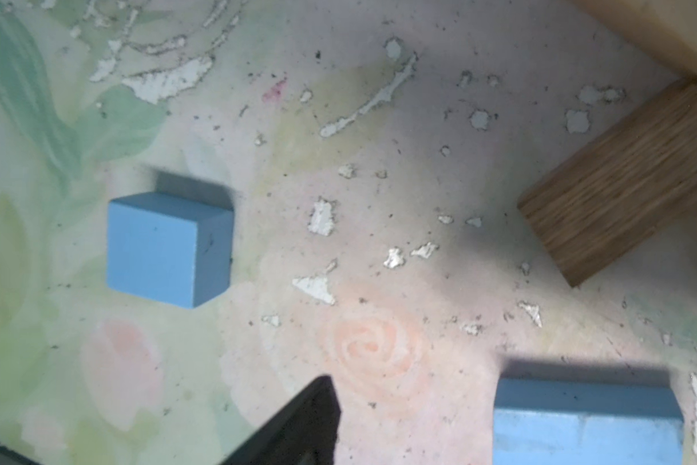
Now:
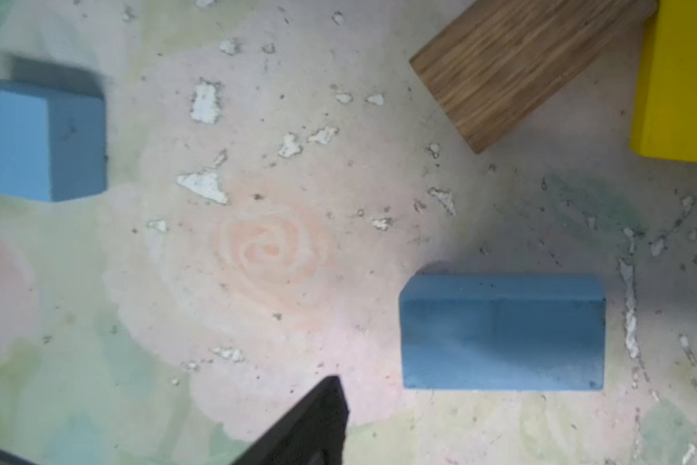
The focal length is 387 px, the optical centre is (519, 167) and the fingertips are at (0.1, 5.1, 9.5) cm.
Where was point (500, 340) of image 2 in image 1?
[585, 451]
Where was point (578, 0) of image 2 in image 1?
[674, 162]
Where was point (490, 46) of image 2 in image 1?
[591, 197]
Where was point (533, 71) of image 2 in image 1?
[629, 220]
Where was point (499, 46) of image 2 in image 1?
[600, 197]
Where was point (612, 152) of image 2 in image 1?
[690, 279]
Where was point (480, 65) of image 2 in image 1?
[581, 213]
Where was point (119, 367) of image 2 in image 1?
[228, 440]
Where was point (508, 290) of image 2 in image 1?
[592, 404]
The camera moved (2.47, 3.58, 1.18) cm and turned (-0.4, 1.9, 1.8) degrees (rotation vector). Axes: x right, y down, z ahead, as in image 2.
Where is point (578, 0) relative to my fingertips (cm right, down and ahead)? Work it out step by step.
Same point in image 1: (674, 162)
Lens distortion: small
Corrected for the turn = (674, 162) rotated by (0.4, -1.9, -1.8) degrees = (659, 155)
Parallax in y = 155 - 0 = 155 px
Pixels from centre = 155 - 167 = -12 px
Depth = (focal length * move down - pixels from centre * move ahead) / parallax = (387 * 3.58 - (-12) * 1.18) / 155 = (1385.46 - (-14.16)) / 155 = 1399.62 / 155 = 9.0 cm
Right of the camera ~ 1.4 cm
Down from the camera ~ -3.6 cm
Offset = (right, down, depth) - fingertips = (1.4, -3.6, 9.0) - (0.1, 5.1, 9.5) = (1.3, -8.7, -0.5) cm
Would closing now pinch that exact spot? no
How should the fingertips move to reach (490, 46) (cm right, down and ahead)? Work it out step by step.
Same point in image 1: (591, 197)
Lens distortion: small
Corrected for the turn = (591, 197) rotated by (0.4, -1.9, -1.8) degrees = (579, 192)
Parallax in y = 192 - 46 = 146 px
Pixels from centre = 192 - 167 = 25 px
Depth = (focal length * move down - pixels from centre * move ahead) / parallax = (387 * 3.58 - 25 * 1.18) / 146 = (1385.46 - 29.5) / 146 = 1355.96 / 146 = 9.3 cm
Right of the camera ~ -0.7 cm
Down from the camera ~ -2.7 cm
Offset = (right, down, depth) - fingertips = (-0.7, -2.7, 9.3) - (0.1, 5.1, 9.5) = (-0.8, -7.8, -0.2) cm
Would closing now pinch that exact spot? no
